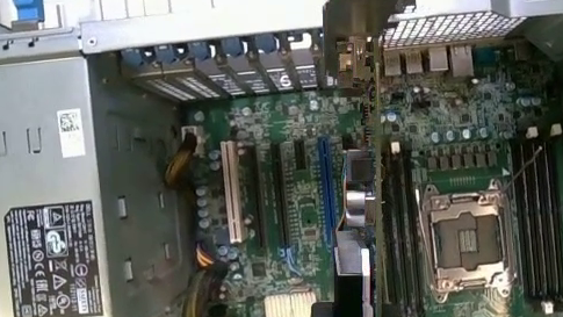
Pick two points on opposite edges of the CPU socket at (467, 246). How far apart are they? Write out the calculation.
Real size ~ 8.1 cm
Endpoints: (463, 193), (471, 287)
Apparent size = sqrt((471 - 463)**2 + (287 - 193)**2) = 94 px
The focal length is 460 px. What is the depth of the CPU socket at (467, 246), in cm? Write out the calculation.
Depth = focal length * real size / apparent size = 460 * 8.1 / 94 = 39.6 cm
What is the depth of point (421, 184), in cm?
39.5
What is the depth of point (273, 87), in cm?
37.1
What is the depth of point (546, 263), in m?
0.391
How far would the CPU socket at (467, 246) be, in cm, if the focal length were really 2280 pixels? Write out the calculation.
Depth = focal length * real size / apparent size = 2280 * 8.1 / 94 = 196.5 cm
